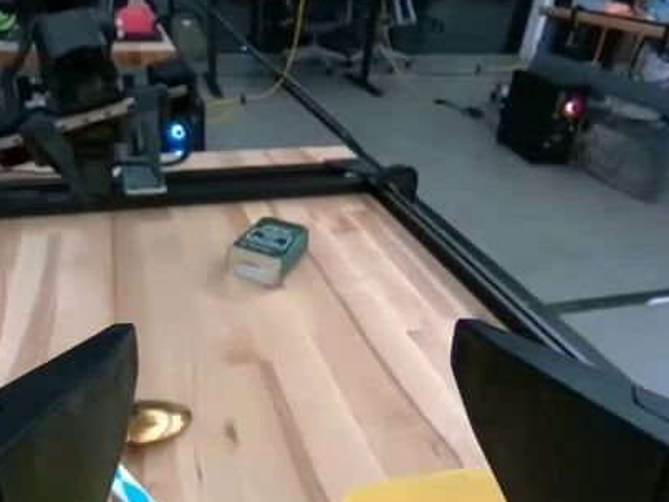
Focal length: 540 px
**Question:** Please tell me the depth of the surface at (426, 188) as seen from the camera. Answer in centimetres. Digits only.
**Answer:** 308.8

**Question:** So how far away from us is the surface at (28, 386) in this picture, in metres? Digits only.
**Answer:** 0.071

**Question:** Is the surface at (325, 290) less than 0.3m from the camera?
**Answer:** Nope.

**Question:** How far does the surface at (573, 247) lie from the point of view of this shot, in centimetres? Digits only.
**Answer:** 265.7

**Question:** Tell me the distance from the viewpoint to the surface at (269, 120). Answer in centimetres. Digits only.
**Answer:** 372.5

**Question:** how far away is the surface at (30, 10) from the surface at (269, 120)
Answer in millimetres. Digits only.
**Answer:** 3395

